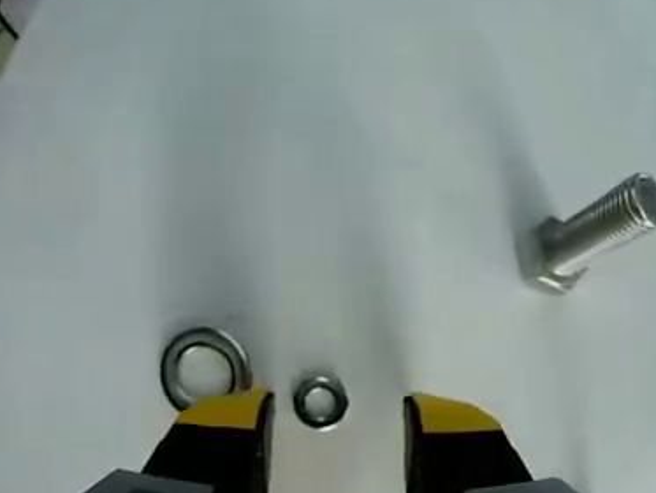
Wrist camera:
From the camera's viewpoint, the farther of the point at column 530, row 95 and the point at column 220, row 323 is the point at column 530, row 95.
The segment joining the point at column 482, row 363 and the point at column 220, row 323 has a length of 9.8 centimetres.
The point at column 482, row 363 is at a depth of 12.6 centimetres.
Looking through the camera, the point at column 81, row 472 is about 10.7 centimetres away.
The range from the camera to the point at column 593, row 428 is 11.7 centimetres.
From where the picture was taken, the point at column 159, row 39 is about 17.4 centimetres away.
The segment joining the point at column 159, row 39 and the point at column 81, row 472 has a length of 22.1 centimetres.
